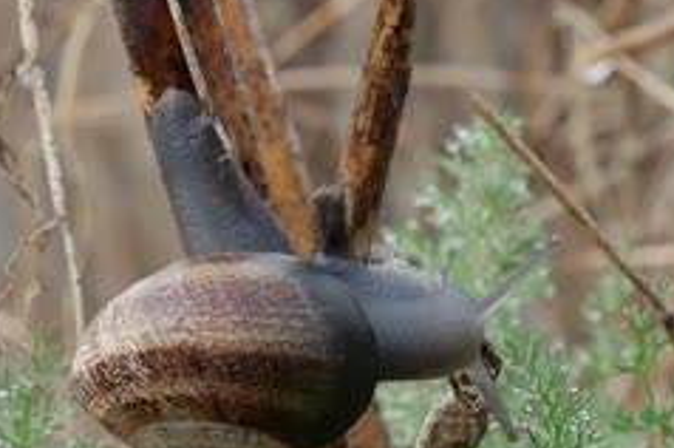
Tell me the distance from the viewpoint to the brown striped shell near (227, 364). ~0.273 metres
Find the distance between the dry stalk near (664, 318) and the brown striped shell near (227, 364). ~0.045 metres
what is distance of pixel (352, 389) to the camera ~0.279 metres
